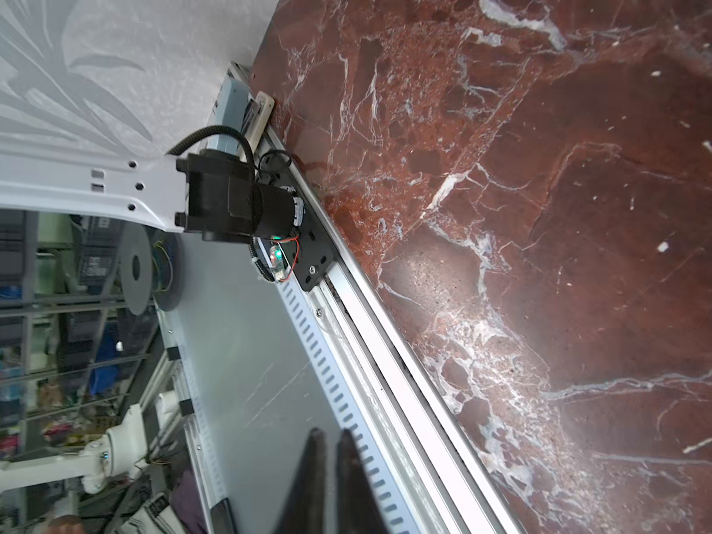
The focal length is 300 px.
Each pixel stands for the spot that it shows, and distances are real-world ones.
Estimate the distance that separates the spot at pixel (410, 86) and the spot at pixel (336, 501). 0.430 meters
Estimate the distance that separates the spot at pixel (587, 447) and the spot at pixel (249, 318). 0.414 meters
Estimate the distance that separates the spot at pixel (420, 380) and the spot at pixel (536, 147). 0.205 meters
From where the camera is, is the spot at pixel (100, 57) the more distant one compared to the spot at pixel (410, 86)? Yep
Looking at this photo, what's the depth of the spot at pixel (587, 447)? 0.218 meters
